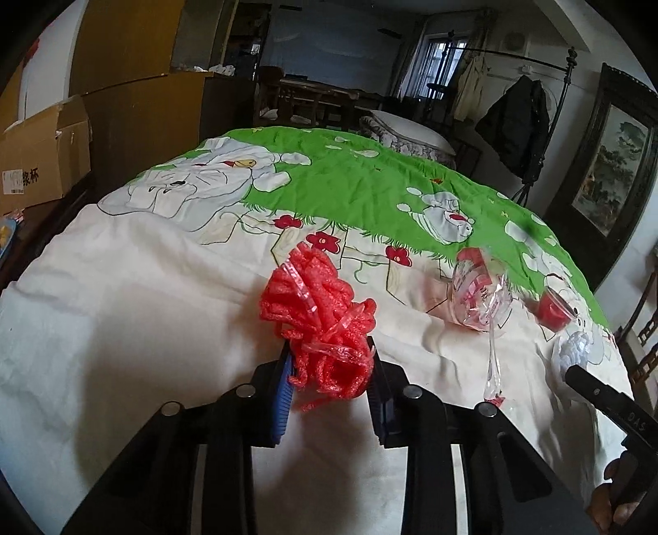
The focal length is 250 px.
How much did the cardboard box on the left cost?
The photo can't tell
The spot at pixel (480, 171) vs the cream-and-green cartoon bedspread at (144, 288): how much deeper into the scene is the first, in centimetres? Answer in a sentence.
How much farther the spot at pixel (480, 171) is than the cream-and-green cartoon bedspread at (144, 288) from the camera: 165.1 cm.
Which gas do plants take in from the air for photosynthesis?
Carbon dioxide
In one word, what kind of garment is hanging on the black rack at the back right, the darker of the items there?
Jacket
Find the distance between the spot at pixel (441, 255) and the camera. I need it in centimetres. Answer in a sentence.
The photo places the spot at pixel (441, 255) at a depth of 23.7 cm.
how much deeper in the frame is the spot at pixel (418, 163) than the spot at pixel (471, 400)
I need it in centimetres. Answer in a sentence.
Measured from the camera, the spot at pixel (418, 163) sits behind the spot at pixel (471, 400) by 39.2 cm.
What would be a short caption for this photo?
Gripper holding a red mesh bundle
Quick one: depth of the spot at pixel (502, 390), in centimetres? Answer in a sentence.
The depth of the spot at pixel (502, 390) is 13.2 cm.
